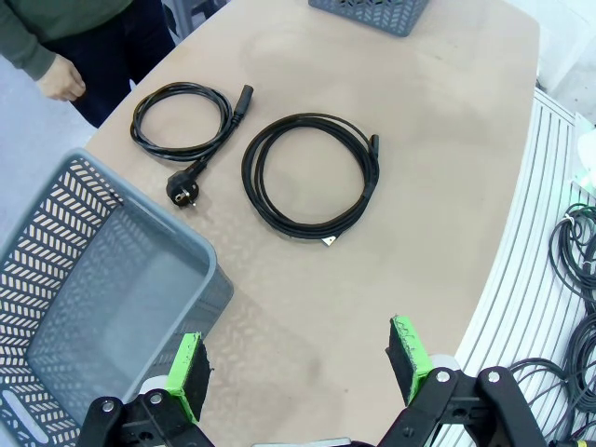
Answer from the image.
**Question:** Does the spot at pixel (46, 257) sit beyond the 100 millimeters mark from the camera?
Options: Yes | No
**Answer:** Yes

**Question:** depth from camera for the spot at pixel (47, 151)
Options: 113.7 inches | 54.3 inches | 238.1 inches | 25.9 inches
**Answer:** 54.3 inches

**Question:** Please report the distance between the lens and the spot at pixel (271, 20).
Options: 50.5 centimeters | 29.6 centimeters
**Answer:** 50.5 centimeters

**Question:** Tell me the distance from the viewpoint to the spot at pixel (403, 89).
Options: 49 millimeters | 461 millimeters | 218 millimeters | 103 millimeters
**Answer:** 461 millimeters

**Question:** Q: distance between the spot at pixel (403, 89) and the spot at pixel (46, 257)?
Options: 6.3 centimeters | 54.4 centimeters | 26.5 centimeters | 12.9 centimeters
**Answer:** 54.4 centimeters

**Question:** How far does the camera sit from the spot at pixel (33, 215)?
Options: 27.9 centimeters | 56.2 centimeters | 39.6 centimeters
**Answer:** 27.9 centimeters

